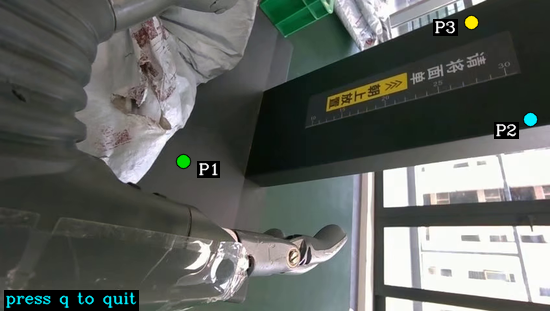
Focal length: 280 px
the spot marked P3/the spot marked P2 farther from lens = The spot marked P3
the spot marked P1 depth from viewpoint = 290 millimeters
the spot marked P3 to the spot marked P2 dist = 107 millimeters
